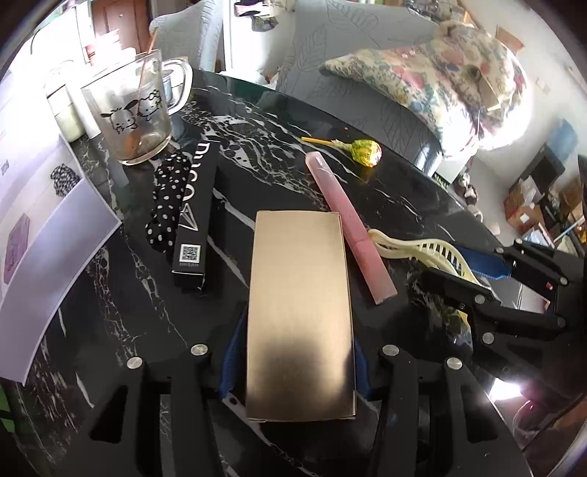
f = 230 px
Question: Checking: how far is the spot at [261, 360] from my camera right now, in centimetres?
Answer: 8.0 cm

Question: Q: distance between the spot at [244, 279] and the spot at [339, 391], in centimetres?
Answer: 8.8 cm

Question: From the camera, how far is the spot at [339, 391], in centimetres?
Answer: 7.3 cm

